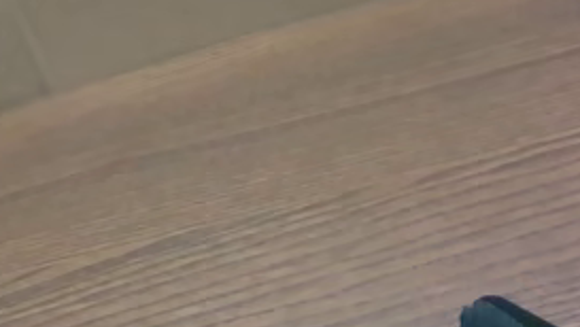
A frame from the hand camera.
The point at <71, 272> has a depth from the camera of 405mm.
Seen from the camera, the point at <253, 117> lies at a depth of 504mm.
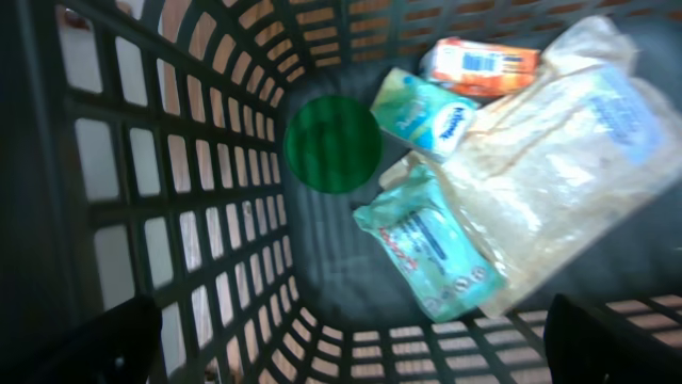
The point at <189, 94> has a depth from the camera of 170mm.
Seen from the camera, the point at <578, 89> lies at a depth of 264mm.
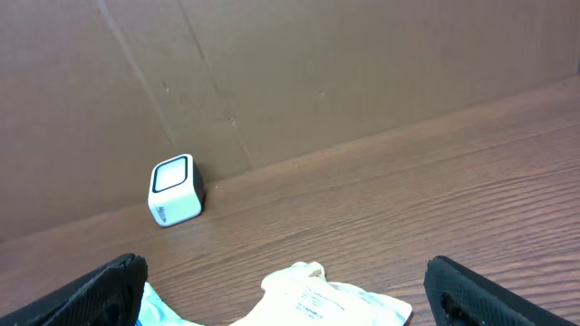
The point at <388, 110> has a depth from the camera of 592mm.
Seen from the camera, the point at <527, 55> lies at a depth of 537mm.
